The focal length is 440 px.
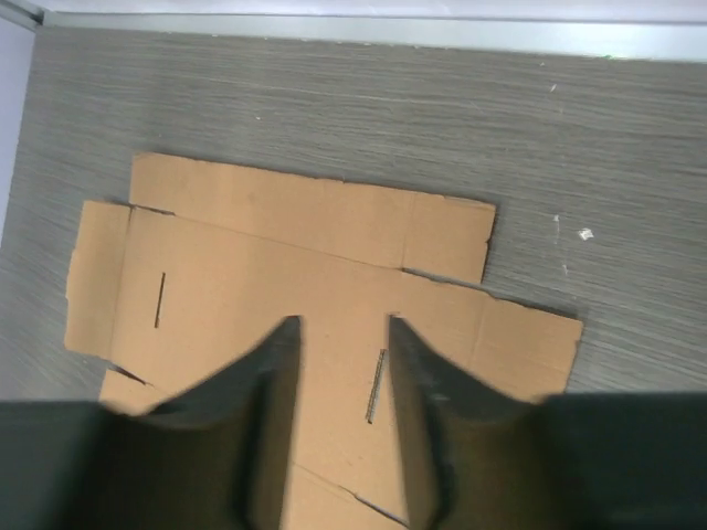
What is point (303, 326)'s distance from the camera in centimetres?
36.6

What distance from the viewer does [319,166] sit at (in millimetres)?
360

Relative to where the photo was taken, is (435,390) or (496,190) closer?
(435,390)

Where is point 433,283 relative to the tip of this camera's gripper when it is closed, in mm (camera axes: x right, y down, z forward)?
(64, -8, 164)

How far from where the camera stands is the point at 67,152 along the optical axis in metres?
0.54

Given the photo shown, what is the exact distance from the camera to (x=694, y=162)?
24.1cm

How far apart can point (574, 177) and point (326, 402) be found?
0.24 metres

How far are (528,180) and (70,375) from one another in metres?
0.56

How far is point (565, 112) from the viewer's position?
27.3 cm

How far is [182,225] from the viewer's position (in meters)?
0.44

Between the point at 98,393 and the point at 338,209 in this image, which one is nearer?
the point at 338,209

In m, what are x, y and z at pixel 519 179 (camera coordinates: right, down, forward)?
(0.114, -0.060, 0.286)

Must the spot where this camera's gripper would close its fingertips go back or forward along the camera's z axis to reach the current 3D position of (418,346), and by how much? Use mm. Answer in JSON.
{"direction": "back", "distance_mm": 40}

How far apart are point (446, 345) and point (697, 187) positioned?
0.17 metres

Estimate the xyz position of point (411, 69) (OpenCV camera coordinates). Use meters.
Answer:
(0.048, -0.150, 0.322)

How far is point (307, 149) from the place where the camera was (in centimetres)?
36.6

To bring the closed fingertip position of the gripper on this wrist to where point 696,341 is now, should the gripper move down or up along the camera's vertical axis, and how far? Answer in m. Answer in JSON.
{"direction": "down", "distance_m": 0.022}

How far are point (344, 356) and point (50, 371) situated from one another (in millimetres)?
433

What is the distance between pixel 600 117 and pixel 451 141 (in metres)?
0.09

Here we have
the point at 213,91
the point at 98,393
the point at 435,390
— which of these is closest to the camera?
the point at 435,390

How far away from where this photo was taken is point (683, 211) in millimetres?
244

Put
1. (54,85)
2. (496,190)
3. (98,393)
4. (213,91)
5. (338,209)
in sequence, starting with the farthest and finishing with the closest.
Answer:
(54,85)
(98,393)
(213,91)
(338,209)
(496,190)

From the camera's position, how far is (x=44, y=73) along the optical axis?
56.7 cm

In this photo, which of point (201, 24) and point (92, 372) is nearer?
point (201, 24)

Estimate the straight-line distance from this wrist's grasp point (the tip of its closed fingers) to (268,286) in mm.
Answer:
244

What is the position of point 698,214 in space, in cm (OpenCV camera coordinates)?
(19.7, -3.1, 24.0)

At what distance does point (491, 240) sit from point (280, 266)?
0.18m
